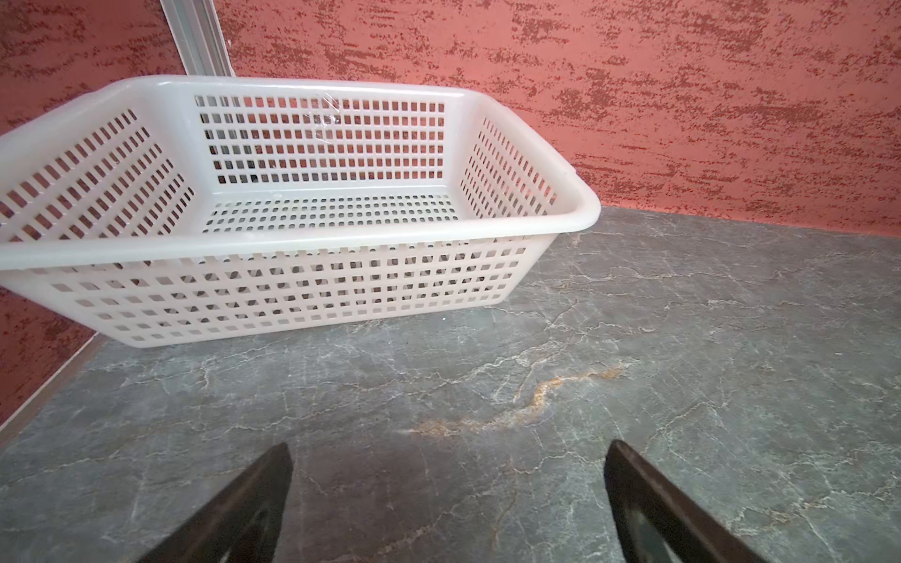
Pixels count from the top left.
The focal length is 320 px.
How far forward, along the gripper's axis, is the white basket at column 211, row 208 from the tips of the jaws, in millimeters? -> The fingertips would draw even with the white basket at column 211, row 208 after a forward move of 268 millimeters.
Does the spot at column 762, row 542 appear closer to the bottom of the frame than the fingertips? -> Yes.
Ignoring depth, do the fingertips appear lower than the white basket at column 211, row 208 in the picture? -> Yes.
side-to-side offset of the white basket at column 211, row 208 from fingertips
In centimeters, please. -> Taken left-right from the claw, the white basket at column 211, row 208 is located 24.2 centimeters left.
